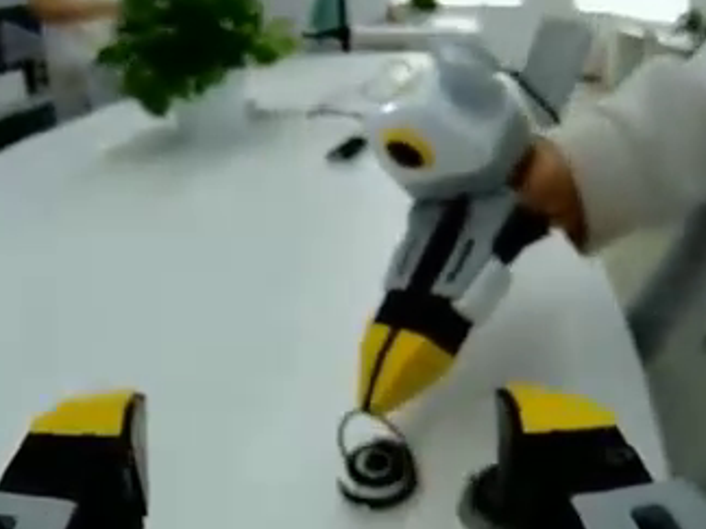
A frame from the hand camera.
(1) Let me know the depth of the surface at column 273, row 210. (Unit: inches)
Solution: The surface at column 273, row 210 sits about 21 in away.
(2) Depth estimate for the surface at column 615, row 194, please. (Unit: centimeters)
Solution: 25 cm, roughly.
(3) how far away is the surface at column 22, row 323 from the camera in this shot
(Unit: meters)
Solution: The depth is 0.35 m.
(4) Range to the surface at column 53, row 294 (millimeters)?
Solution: Its depth is about 390 mm.
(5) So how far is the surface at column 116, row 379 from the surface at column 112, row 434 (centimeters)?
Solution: Looks like 25 cm.
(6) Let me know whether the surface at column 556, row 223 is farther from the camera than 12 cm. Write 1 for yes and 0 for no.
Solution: 1
